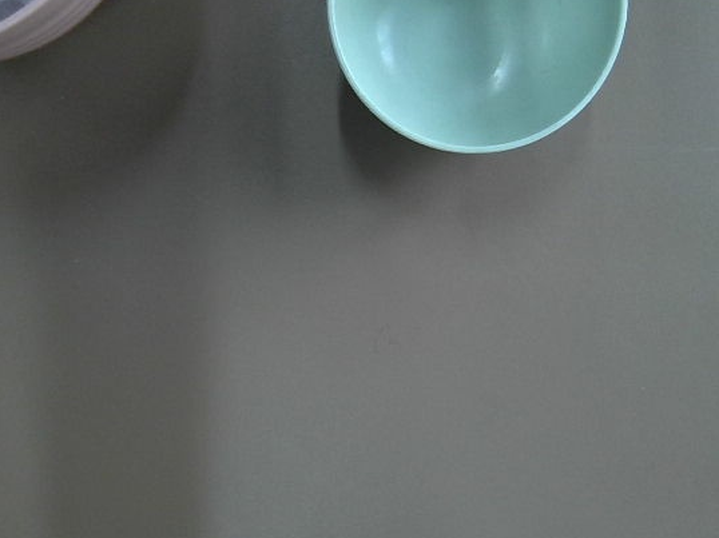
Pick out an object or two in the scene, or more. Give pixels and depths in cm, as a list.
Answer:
- mint-green bowl (476, 48): 33.5 cm

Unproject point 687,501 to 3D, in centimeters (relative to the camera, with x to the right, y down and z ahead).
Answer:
(18.9, 13.4, 36.1)

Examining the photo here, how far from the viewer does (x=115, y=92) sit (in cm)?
33.1

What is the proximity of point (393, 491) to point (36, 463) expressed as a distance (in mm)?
202

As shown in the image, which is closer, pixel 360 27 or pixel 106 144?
pixel 360 27

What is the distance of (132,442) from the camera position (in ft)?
1.122

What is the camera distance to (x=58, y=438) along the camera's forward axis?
0.340 m

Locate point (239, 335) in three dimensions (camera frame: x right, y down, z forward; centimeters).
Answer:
(-6.7, 3.7, 34.2)

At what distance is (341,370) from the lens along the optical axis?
34.6 cm

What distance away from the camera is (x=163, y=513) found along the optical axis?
34.5 cm

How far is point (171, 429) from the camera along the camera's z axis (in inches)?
13.49

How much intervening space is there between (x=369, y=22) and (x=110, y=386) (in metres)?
0.241

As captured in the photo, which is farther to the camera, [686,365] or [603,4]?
[686,365]

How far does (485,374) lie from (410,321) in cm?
5.2

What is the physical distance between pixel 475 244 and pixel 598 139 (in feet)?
0.292

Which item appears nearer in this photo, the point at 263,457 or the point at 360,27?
the point at 360,27

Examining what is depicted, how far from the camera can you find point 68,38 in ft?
1.078

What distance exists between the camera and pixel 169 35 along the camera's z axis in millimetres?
331
